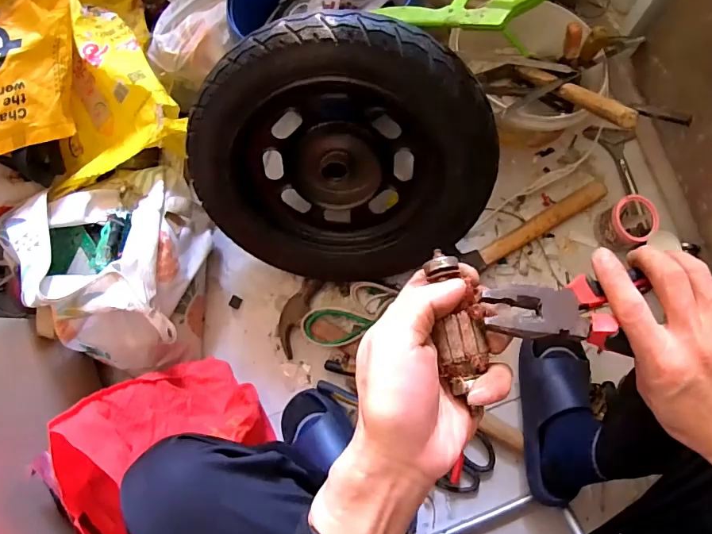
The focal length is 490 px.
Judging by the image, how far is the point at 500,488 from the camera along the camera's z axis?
0.696 m

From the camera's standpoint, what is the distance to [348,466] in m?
0.258

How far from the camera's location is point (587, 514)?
670 millimetres

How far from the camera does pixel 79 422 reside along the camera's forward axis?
0.418 m

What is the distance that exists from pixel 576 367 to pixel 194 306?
58.3 centimetres

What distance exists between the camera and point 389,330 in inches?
10.40

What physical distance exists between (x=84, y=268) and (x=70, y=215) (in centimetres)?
9.2

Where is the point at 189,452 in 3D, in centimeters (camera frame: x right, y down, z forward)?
(-12.5, 12.9, 32.3)

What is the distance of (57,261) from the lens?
75.4 centimetres

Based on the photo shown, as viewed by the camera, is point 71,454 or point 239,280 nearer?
point 71,454

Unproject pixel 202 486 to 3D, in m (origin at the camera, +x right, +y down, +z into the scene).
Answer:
(-0.112, 0.147, 0.304)

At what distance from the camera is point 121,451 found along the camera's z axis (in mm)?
446

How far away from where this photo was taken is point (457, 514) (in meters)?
0.701

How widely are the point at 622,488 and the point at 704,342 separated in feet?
1.857

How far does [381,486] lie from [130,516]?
0.206 meters

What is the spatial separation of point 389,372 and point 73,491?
44.0cm

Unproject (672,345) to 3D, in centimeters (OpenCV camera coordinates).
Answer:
(19.1, 4.2, 24.9)

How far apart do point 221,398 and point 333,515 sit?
0.477m

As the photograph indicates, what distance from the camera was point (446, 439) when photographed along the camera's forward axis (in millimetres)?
263
